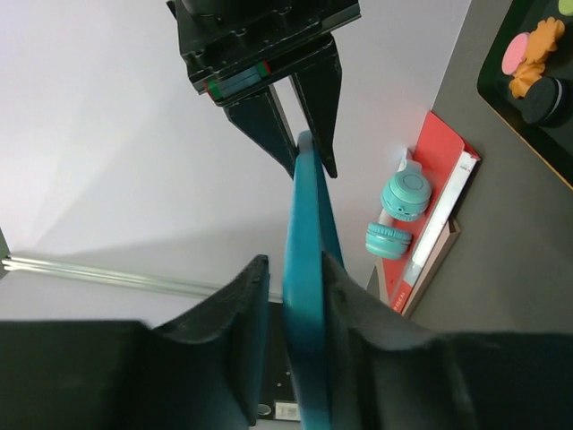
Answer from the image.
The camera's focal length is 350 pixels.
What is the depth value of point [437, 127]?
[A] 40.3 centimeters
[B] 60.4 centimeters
B
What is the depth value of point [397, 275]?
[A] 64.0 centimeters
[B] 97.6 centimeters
A
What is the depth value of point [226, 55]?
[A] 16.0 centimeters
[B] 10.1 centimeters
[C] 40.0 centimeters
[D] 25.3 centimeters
A
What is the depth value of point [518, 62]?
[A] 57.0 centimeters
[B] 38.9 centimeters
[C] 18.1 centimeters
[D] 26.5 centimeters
B
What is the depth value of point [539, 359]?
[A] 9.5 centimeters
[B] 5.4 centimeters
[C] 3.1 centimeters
C
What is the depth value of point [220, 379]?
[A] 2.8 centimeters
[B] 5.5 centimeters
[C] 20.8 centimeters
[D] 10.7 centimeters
B
